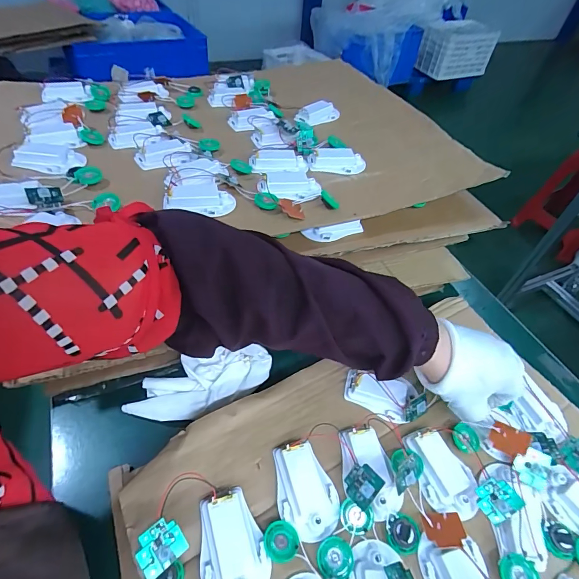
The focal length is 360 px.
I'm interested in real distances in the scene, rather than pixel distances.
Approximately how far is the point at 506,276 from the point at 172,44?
1.88 m

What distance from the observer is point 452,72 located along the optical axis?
2324 mm

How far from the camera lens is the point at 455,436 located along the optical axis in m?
0.35

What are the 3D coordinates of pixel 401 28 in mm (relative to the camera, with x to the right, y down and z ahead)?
(637, -1483, 2039)

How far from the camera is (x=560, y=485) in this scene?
32.7 cm

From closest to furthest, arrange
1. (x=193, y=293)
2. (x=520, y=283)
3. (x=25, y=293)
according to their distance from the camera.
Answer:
1. (x=25, y=293)
2. (x=193, y=293)
3. (x=520, y=283)

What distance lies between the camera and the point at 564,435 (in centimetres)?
35.8

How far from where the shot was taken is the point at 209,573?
0.27 meters

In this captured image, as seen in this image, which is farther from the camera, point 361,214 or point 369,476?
point 361,214

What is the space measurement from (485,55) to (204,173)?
2.65m

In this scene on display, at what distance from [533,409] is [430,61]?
98.98 inches

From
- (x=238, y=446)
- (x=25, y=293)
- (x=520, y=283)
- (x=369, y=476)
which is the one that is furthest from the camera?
(x=520, y=283)

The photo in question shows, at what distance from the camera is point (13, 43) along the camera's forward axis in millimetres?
1611

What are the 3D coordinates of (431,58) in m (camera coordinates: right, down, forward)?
(0.885, -1.443, 2.238)

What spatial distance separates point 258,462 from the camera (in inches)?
12.98

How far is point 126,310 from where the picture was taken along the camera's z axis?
8.51 inches

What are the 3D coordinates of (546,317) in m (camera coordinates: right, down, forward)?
(1.069, 0.119, 1.474)

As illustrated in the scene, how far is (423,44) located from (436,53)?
0.314ft

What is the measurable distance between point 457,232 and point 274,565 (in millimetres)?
424

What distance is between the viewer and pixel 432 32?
7.098 ft

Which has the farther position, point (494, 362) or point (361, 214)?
point (361, 214)

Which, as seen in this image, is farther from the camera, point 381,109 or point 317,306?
point 381,109

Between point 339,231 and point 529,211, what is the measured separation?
163.2cm
